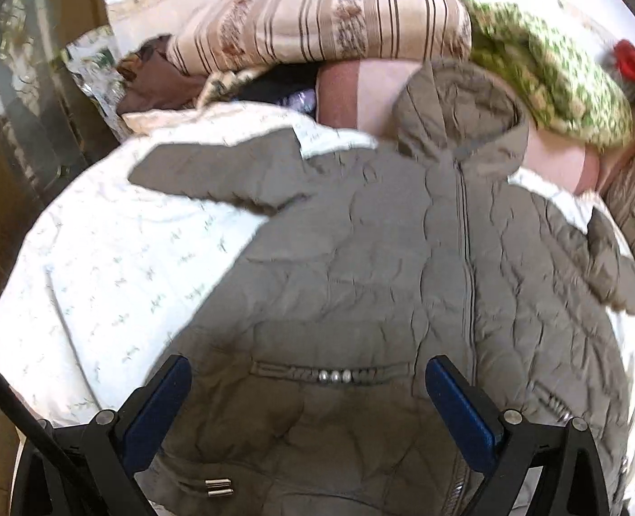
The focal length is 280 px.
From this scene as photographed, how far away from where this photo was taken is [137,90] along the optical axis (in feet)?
1.85

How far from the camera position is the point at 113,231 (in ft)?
1.19

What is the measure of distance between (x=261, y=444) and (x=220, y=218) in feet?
0.97

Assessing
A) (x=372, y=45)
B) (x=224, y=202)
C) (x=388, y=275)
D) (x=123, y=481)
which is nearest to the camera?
(x=123, y=481)

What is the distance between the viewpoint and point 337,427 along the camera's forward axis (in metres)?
0.18

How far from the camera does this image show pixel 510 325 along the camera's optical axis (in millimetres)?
224

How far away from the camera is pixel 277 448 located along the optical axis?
0.17 m

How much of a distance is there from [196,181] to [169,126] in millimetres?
323

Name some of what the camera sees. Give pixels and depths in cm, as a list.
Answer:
- bed [108,268]: 30.7 cm
- puffy jacket [379,268]: 27.7 cm

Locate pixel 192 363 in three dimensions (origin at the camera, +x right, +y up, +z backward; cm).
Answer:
(-10.5, -8.8, -20.5)

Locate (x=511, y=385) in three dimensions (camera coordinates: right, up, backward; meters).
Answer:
(0.169, -0.106, -0.178)

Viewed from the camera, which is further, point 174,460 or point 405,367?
point 405,367

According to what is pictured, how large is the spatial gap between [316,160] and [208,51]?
0.47 m

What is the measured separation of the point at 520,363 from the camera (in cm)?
19.1

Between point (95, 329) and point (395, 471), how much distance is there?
0.34m

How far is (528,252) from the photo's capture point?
310 millimetres

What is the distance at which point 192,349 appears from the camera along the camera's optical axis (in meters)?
0.21

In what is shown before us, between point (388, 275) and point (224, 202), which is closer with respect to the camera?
point (388, 275)
